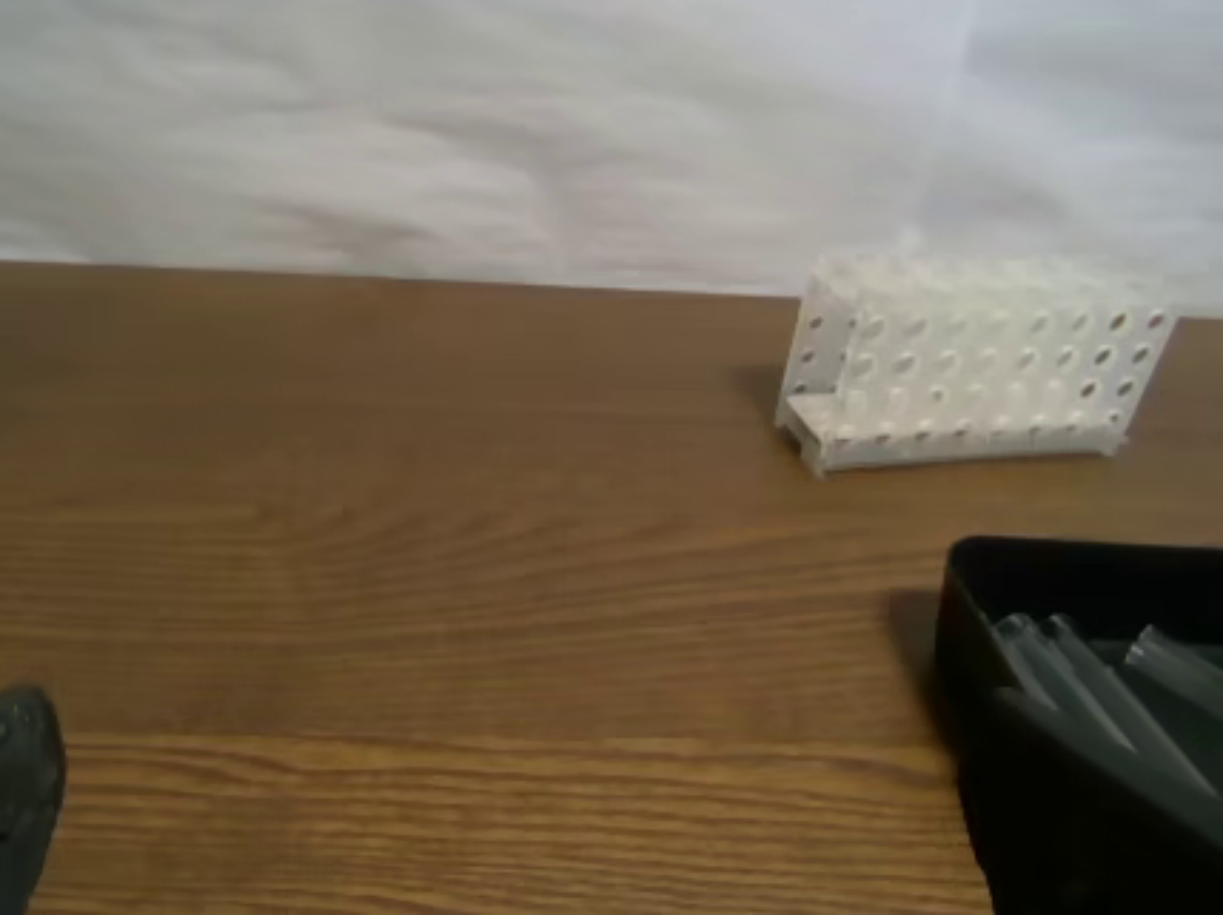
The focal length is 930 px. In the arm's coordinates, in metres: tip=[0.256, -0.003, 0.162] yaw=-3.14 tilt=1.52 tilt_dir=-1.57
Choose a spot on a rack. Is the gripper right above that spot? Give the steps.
Rack: pixel (976, 363)
Going straight down, the gripper lands: below the picture
Error right in the picture ~ 0.223 m
Error up in the picture ~ 0.338 m
Picture right, in the arm's axes = (cos(yaw), sin(yaw)) = (cos(-3.14), sin(-3.14)) = (-1.000, -0.002)
Picture up, in the arm's axes = (-sin(yaw), cos(yaw)) = (0.002, -1.000)
Move = error right * picture right + error up * picture up = 0.223 * (-1.000, -0.002) + 0.338 * (0.002, -1.000) = (-0.222, -0.338) m
New position = tip + move = (0.256, -0.003) + (-0.222, -0.338) = (0.034, -0.341) m
Distance to move = sqrt((-0.222)**2 + (-0.338)**2) = 0.404 m
Lined up (within 0.02 m)? 0.404 >= 0.02, so no
